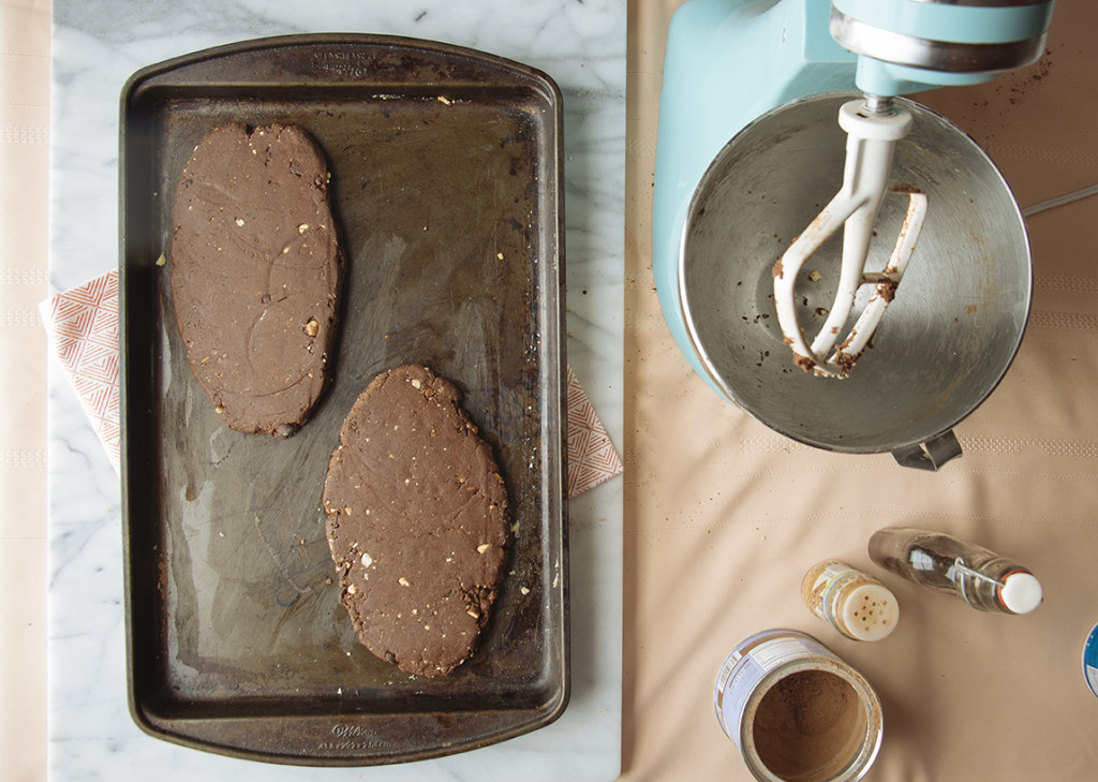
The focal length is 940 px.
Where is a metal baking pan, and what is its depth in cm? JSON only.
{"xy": [400, 305], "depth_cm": 63.0}
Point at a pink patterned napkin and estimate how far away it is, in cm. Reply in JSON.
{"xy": [99, 380], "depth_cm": 64.0}
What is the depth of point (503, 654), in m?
0.637
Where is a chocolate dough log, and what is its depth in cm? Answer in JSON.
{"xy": [257, 275], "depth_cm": 62.1}
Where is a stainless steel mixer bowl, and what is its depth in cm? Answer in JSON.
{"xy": [922, 314], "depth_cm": 56.1}
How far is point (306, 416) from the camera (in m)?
0.625
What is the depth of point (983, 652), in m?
0.668
